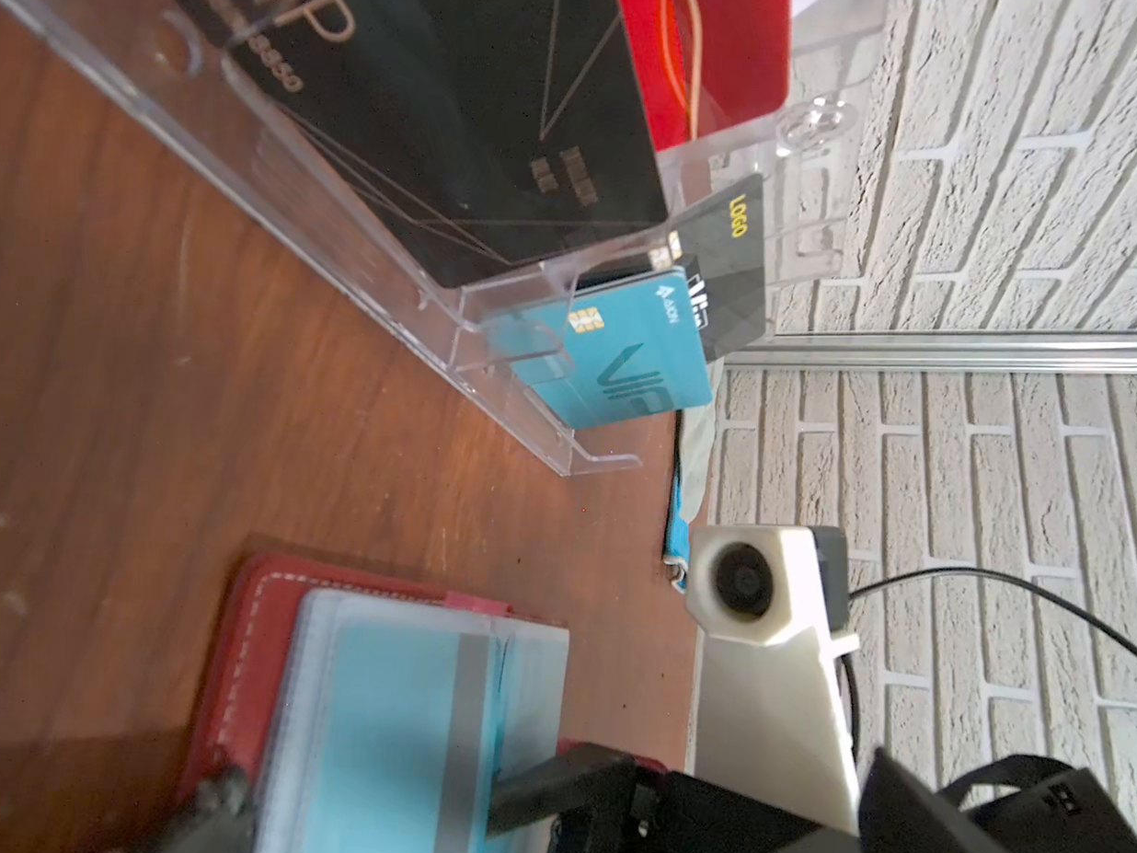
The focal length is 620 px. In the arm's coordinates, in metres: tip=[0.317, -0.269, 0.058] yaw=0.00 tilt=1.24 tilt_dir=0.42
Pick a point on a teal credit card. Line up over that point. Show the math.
Teal credit card: pixel (626, 372)
Where the gripper would land: (336, 747)
Error right in the image ~ 0.111 m
Error up in the image ~ 0.064 m
Image right, in the arm's axes = (cos(yaw), sin(yaw)) = (cos(0.00), sin(0.00)) = (1.000, 0.000)
Image up, in the arm's axes = (-sin(yaw), cos(yaw)) = (0.000, 1.000)
Move = error right * image right + error up * image up = 0.111 * (1.000, 0.000) + 0.064 * (0.000, 1.000) = (0.111, 0.064) m
Goal = tip + move = (0.317, -0.269) + (0.111, 0.064) = (0.428, -0.205) m
Distance to move = sqrt(0.111**2 + 0.064**2) = 0.128 m
Lined up already (within 0.02 m)? 0.128 >= 0.02, so no
